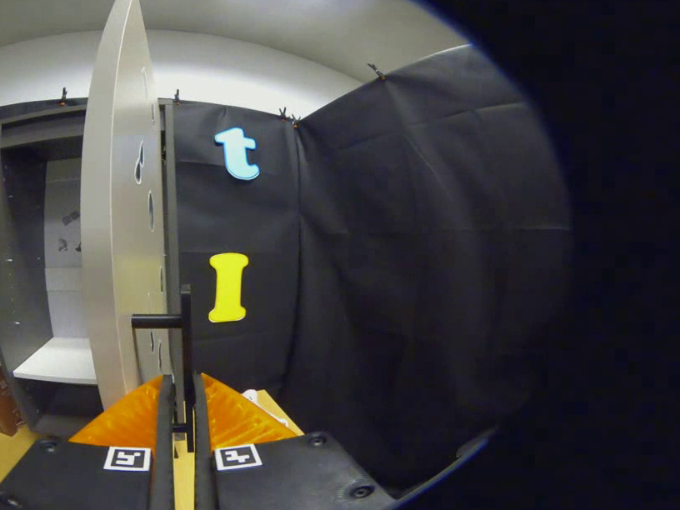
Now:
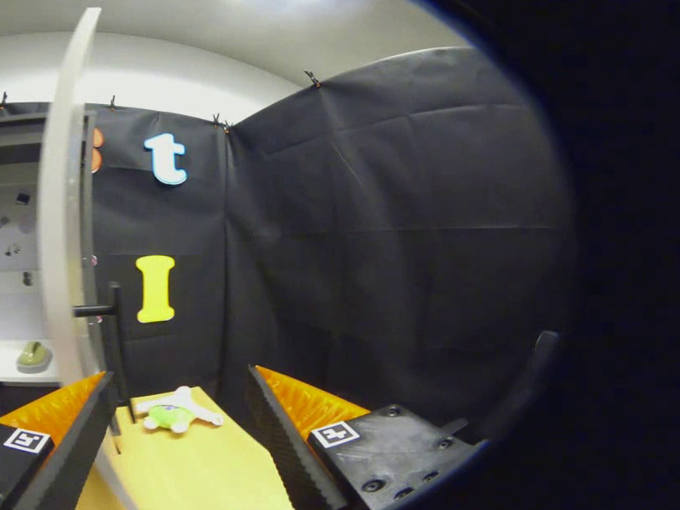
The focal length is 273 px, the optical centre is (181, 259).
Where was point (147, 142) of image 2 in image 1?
[217, 136]
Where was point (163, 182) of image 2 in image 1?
[236, 178]
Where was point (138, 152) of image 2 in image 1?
[209, 147]
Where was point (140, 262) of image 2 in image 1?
[214, 259]
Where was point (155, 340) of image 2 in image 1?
[224, 340]
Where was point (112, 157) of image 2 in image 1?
[183, 152]
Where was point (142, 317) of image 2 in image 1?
[213, 316]
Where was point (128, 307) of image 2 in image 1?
[199, 308]
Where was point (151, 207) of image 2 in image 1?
[224, 203]
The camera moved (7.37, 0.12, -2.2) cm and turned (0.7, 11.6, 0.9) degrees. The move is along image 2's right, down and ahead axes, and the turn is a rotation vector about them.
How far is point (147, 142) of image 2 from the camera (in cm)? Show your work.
In image 1: (217, 136)
Lens distortion: too large to triangulate
Depth by eye ≈ 100.9 cm
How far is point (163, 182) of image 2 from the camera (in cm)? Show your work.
In image 1: (236, 178)
Lens distortion: too large to triangulate
Depth by eye ≈ 103.9 cm
